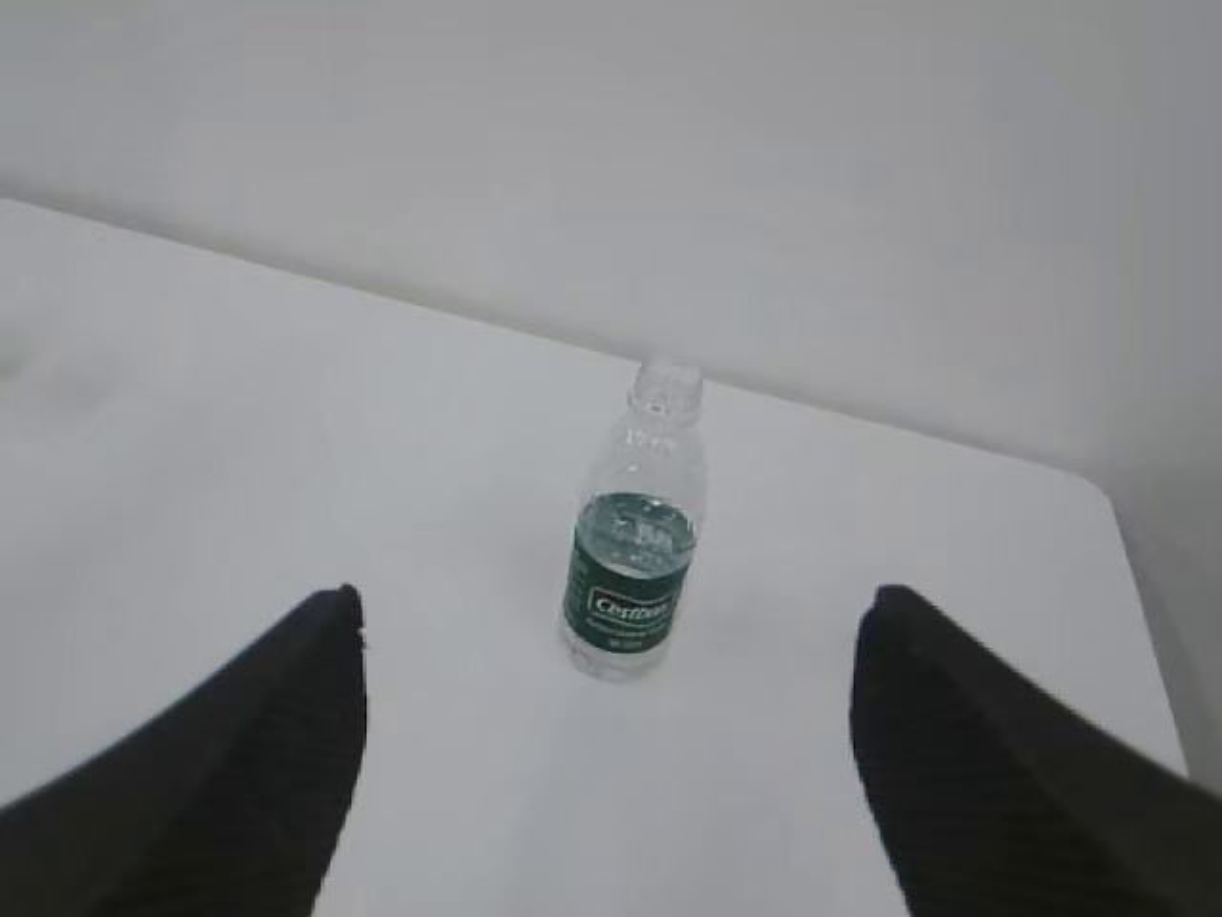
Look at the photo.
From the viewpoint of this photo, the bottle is 42 cm away.
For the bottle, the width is 6 cm.
